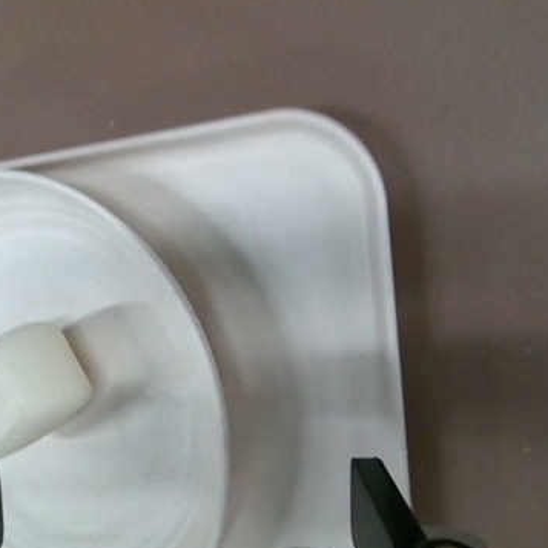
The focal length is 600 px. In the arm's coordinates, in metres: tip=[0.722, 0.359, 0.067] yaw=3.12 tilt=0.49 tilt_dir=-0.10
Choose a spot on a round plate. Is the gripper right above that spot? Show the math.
Round plate: at (114, 501)
Going straight down, the gripper lands at: (255, 410)
Offset right in the image ≈ -0.062 m
Offset up in the image ≈ -0.048 m
Image right, in the arm's axes = (cos(yaw), sin(yaw)) = (cos(3.12), sin(3.12)) = (-1.000, 0.022)
Image up, in the arm's axes = (-sin(yaw), cos(yaw)) = (-0.022, -1.000)
Move = offset right · image right + offset up · image up = -0.062 · (-1.000, 0.022) + (-0.048) · (-0.022, -1.000) = (0.063, 0.047) m
Goal = tip + move = (0.722, 0.359) + (0.063, 0.047) = (0.785, 0.406) m
Length of the move = √(0.063² + 0.047²) = 0.079 m
Lined up (within 0.02 m)? 0.079 ≥ 0.02, so no
